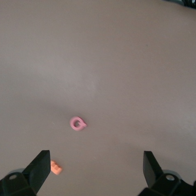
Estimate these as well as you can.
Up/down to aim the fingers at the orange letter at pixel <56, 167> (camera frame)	down
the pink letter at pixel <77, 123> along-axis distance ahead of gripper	23 cm
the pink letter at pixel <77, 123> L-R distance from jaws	6 cm to the left
